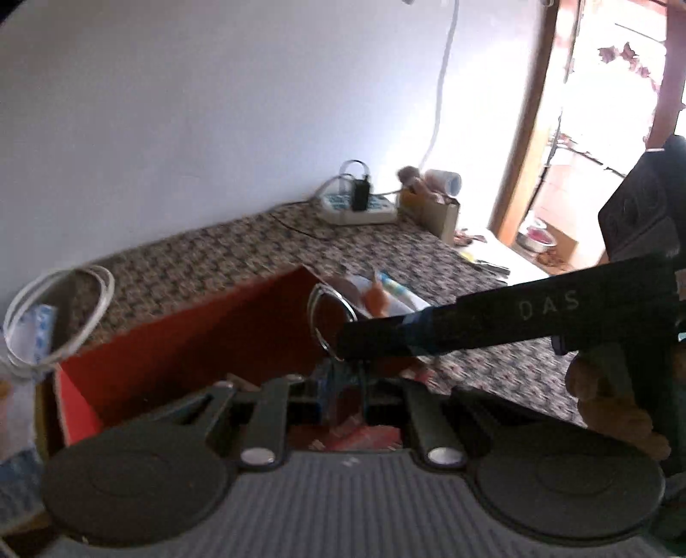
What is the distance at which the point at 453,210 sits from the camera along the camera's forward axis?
743mm

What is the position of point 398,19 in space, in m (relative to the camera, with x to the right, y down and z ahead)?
(0.115, -0.693, 0.612)

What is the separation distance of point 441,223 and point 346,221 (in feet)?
0.770

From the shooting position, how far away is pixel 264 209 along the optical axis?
0.731 metres

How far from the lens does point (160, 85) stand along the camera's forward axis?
1.366ft

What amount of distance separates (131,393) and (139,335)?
0.264ft

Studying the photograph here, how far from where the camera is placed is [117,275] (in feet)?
1.569

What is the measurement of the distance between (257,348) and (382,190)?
2.312 ft

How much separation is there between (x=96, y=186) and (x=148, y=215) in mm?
134

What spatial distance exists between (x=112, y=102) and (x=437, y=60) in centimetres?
86.3

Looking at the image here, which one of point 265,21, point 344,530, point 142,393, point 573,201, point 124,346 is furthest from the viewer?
point 573,201

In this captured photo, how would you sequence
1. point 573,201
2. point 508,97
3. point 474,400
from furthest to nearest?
point 573,201
point 508,97
point 474,400

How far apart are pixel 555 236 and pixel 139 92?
271.9 centimetres

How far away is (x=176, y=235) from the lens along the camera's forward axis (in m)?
0.607

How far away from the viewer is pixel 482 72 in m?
0.903

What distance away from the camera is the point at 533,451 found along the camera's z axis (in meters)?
0.055

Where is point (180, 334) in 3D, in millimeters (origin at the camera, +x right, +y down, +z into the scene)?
(-176, 49, 287)

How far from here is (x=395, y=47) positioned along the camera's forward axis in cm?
66.5

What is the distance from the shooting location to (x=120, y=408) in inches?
10.38

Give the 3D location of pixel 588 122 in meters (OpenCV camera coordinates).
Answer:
(1.639, -1.138, 1.560)

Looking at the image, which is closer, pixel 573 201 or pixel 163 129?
pixel 163 129

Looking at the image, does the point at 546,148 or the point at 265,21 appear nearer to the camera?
the point at 265,21

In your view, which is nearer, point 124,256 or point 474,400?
point 474,400
